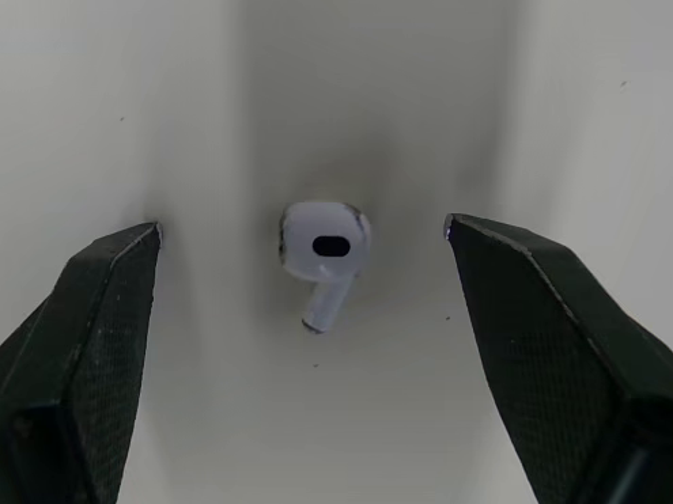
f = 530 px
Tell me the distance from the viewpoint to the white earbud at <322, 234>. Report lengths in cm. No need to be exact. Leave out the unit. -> 10
